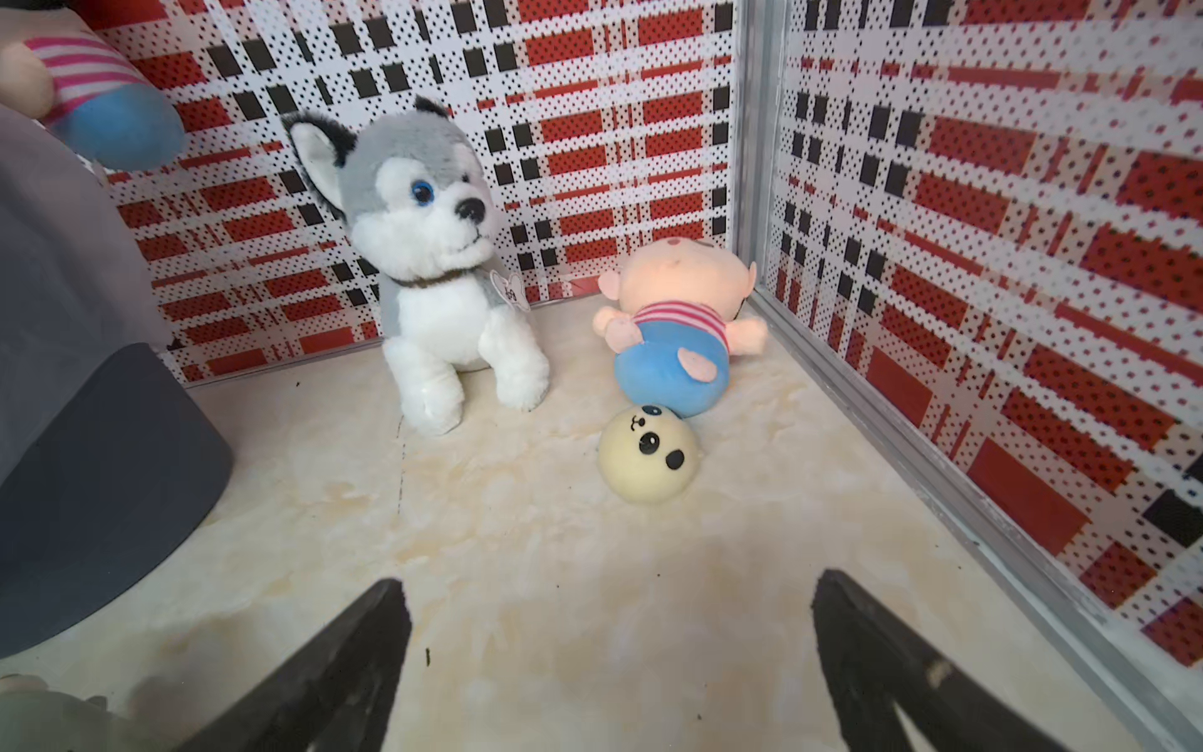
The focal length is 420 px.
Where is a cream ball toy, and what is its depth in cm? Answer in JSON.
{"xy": [649, 455], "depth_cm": 27.5}
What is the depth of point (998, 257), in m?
0.273
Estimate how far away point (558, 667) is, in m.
0.224
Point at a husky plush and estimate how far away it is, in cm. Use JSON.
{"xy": [398, 178], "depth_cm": 28.1}
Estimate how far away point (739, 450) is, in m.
0.315
